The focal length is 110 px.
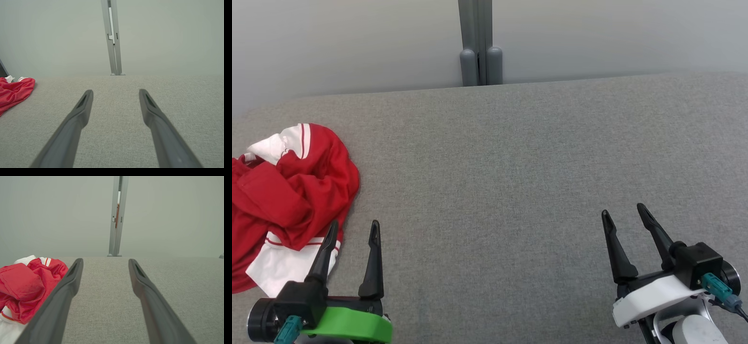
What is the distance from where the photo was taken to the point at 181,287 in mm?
346

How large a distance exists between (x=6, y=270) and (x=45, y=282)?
0.323 ft

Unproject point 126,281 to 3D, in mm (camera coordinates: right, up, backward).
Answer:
(43, -63, -349)

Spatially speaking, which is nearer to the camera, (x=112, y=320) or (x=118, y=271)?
(x=112, y=320)

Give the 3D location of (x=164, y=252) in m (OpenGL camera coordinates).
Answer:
(0.407, 0.058, -0.919)

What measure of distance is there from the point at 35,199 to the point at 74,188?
23.0cm

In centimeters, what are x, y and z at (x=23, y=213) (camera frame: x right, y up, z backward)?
(-50.9, 26.9, -59.4)

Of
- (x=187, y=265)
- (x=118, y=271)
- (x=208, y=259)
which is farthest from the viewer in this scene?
(x=208, y=259)

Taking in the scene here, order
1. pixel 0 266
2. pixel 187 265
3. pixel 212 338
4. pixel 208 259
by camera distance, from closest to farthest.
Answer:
pixel 212 338 < pixel 187 265 < pixel 208 259 < pixel 0 266

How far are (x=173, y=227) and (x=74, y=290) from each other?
914 millimetres

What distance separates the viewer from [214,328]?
0.808ft

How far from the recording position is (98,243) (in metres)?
0.78

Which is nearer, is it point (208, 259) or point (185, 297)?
point (185, 297)

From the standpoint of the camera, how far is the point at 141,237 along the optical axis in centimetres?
81.8

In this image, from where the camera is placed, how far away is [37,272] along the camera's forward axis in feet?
0.76

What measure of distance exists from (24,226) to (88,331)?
0.71m

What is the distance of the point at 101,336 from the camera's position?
210 mm

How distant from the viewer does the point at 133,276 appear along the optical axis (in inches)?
3.70

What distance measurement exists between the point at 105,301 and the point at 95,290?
4.6cm

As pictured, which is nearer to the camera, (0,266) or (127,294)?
(127,294)

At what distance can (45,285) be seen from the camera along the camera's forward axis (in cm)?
21.1

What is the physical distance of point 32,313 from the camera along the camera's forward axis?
18.3 centimetres

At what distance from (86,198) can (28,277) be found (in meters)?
0.59
